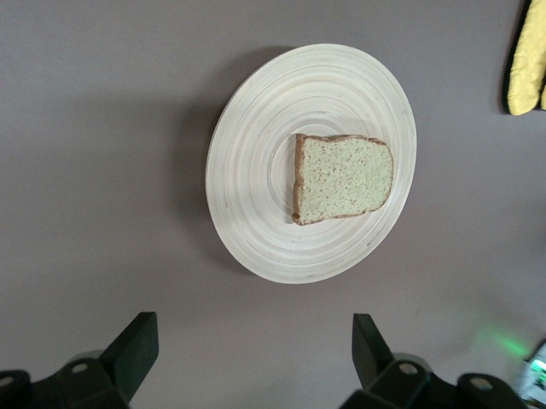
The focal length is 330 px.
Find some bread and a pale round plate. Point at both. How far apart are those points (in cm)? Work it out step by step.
Bread: at (344, 170), depth ≈ 44.0 cm
Pale round plate: at (322, 89), depth ≈ 40.2 cm
Offset in the image plane ≈ 10.0 cm
Depth offset = 44.0 − 40.2 = 3.8 cm
Straight-line distance = √(offset in the image plane² + depth offset²) = √(10.0² + 3.8²) = 10.7 cm
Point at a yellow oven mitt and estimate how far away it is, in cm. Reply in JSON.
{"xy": [527, 70], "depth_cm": 56.7}
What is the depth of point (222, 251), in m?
0.438
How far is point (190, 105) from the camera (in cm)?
36.3
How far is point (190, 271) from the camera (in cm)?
42.4
